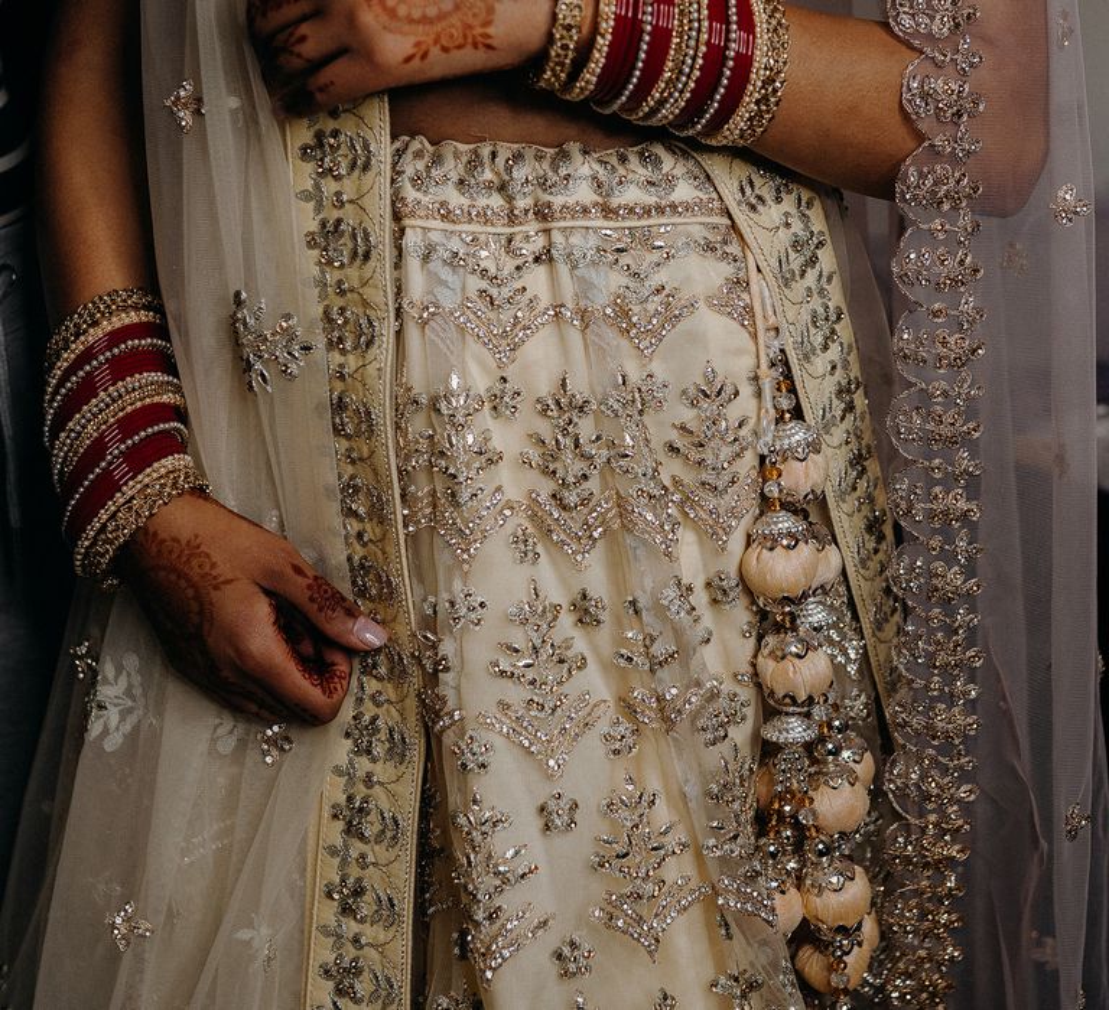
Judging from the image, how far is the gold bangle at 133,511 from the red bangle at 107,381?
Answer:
Just about 62 mm.
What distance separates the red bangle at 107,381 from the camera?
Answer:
Its depth is about 791 mm.
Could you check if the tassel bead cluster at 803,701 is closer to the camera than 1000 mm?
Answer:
yep
